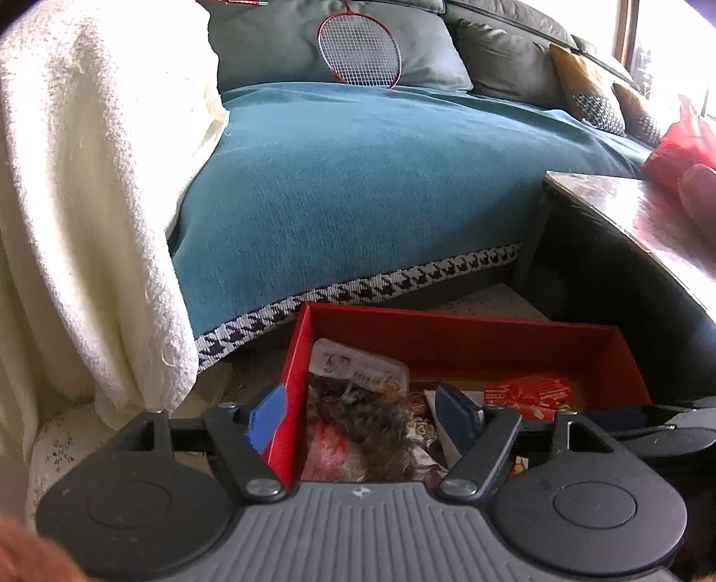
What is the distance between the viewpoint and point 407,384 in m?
0.260

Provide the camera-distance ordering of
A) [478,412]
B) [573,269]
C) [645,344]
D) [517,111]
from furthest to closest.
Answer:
1. [517,111]
2. [573,269]
3. [645,344]
4. [478,412]

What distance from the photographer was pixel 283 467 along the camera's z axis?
18.0cm

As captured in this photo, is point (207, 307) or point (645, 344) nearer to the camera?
point (207, 307)

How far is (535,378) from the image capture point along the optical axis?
0.250m

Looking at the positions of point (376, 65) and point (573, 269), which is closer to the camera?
point (573, 269)

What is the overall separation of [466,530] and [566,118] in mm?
1059

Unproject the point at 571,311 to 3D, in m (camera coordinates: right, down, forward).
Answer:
(0.239, 0.001, 0.325)

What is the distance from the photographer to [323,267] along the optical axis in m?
0.239

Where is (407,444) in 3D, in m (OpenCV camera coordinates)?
(0.031, 0.089, 0.209)

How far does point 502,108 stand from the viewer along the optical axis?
525mm

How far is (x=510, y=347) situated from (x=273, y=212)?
21.2cm

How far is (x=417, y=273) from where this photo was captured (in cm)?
27.8

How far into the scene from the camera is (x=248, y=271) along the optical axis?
0.213 metres

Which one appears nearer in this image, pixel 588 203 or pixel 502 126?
pixel 588 203

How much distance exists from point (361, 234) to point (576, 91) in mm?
1199

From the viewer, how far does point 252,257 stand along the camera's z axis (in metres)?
0.212

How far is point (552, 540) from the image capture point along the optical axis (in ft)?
0.134

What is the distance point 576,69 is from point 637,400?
1235mm

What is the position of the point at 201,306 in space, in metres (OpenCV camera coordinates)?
(-0.104, -0.003, 0.201)

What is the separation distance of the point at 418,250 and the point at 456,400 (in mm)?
170

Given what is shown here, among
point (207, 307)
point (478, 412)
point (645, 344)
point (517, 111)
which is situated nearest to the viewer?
point (478, 412)

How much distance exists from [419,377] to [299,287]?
12.6 cm
